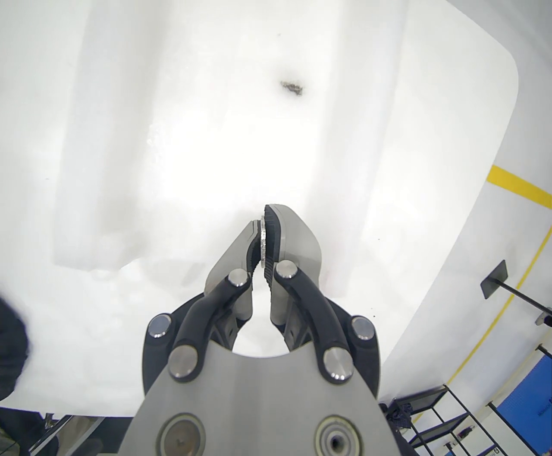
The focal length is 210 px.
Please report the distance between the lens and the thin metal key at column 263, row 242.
11.4 cm

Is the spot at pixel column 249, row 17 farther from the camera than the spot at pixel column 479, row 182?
No

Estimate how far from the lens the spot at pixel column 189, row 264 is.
22.1 cm

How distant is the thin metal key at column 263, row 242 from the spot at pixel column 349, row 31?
19.3 cm

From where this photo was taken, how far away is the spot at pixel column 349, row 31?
16.3 cm

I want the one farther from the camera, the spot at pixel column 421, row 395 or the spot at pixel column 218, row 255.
The spot at pixel column 421, row 395

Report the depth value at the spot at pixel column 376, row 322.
31.9 cm

